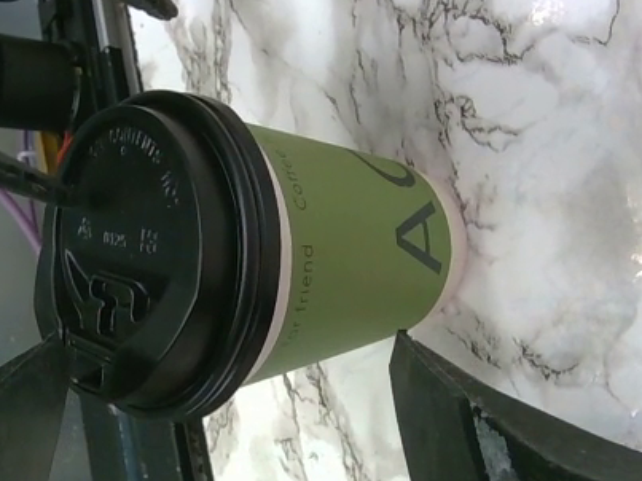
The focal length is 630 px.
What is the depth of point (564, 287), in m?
0.20
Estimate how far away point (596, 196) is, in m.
0.19
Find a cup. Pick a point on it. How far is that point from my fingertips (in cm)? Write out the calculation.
Where the fingertips would meet: at (227, 357), depth ≈ 14.9 cm
Cup: at (228, 254), depth ≈ 14.2 cm
Forward = object depth - fingertip depth = 14.2 - 14.9 = -0.7 cm
Right of the fingertips ≈ 0.1 cm
Down from the fingertips ≈ -2.4 cm
Straight-line distance = √(forward² + right² + down²) = √((-0.7)² + 0.1² + (-2.4)²) = 2.5 cm
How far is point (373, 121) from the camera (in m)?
0.25
